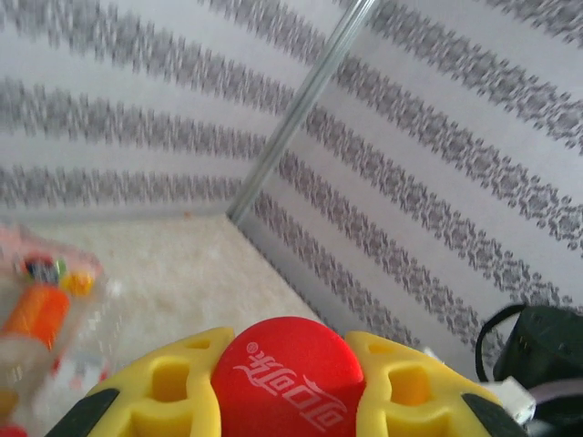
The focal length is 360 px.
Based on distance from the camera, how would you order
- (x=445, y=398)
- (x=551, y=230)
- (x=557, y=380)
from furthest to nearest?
(x=551, y=230) → (x=557, y=380) → (x=445, y=398)

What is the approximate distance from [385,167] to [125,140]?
0.533 m

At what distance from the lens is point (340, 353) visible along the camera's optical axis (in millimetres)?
76

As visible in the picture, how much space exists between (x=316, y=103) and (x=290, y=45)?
163 mm

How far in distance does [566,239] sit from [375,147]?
396 mm

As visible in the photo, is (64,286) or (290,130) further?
(290,130)

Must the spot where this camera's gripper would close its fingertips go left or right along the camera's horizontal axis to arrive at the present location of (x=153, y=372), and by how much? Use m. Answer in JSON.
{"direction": "left", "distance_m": 0.027}

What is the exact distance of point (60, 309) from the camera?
449mm

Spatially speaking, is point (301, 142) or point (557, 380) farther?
point (301, 142)

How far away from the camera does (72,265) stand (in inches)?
19.62

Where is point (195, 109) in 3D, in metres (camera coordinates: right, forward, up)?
(-0.174, 0.691, 0.216)

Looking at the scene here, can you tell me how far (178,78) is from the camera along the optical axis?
0.621 meters

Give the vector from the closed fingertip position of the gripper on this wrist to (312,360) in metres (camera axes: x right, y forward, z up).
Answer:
(0.005, -0.020, 0.006)

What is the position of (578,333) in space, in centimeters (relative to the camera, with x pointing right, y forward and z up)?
(19.3, 23.4, -7.4)

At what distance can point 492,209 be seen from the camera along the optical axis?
687mm

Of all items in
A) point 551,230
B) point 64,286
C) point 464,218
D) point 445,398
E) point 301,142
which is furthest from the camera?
point 301,142

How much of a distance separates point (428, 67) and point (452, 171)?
0.219m

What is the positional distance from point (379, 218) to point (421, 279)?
0.162 m

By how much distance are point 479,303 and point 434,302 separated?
0.285ft

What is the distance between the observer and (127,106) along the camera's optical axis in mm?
588

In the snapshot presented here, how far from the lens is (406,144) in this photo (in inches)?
30.17

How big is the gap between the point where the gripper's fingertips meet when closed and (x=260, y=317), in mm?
654

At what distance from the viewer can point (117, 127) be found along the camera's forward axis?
0.602m

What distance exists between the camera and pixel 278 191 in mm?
958

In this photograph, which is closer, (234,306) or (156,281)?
(156,281)

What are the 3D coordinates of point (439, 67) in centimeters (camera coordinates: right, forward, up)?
(31.2, 72.0, 31.1)

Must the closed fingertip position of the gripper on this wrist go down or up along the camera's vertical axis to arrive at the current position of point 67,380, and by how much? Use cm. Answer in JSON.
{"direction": "down", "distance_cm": 13.4}
